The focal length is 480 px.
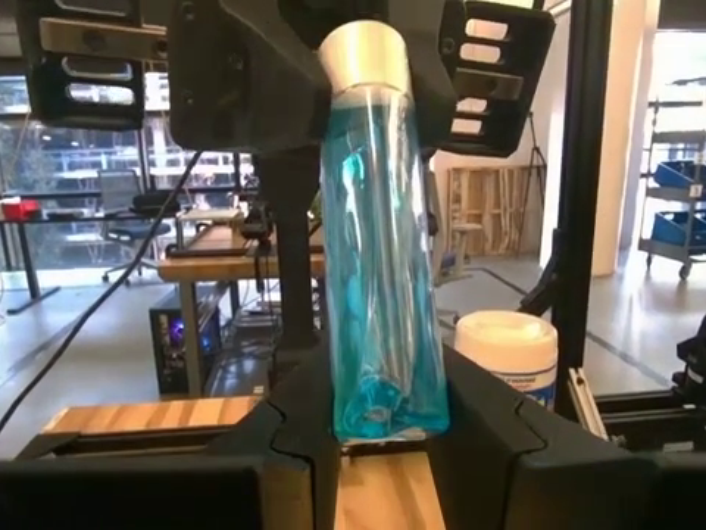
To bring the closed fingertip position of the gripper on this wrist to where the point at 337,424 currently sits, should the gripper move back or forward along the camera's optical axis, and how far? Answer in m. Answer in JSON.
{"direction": "back", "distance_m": 0.030}

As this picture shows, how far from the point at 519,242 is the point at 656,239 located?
1.299 m

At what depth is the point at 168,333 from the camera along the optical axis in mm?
2466

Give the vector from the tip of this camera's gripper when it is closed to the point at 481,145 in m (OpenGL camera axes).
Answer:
(0.048, 0.071, -0.096)

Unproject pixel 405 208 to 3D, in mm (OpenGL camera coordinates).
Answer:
(9, 10, -87)

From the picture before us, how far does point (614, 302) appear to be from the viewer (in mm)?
3956

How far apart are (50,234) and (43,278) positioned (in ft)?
1.520

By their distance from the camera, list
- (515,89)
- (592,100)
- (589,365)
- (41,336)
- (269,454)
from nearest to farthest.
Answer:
1. (269,454)
2. (515,89)
3. (592,100)
4. (589,365)
5. (41,336)

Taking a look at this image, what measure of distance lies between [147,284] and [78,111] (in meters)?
5.052

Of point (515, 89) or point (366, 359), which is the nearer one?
point (366, 359)

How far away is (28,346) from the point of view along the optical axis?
3.310m

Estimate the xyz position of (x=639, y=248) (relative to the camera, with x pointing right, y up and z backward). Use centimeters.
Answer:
(281.8, 16.6, -475.2)

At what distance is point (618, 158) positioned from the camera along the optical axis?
4253 millimetres

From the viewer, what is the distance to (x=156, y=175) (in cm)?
445.8

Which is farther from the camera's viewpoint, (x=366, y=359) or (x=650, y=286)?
(x=650, y=286)

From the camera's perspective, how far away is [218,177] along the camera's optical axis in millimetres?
4240

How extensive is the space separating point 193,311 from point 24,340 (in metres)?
2.331

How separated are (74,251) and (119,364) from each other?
226.3 centimetres

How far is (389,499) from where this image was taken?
0.560 m

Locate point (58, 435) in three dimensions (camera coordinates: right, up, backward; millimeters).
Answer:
(-428, -246, -669)

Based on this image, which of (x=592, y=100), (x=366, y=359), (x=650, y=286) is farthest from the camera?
(x=650, y=286)

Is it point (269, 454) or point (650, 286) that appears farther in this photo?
point (650, 286)

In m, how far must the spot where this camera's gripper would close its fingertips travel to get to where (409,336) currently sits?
0.030

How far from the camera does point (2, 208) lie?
3.956 meters

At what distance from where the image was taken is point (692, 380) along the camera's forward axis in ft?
2.374

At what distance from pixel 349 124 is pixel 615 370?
123.59 inches

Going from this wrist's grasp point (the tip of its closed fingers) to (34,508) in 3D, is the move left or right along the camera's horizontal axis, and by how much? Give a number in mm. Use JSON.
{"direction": "left", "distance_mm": 31}
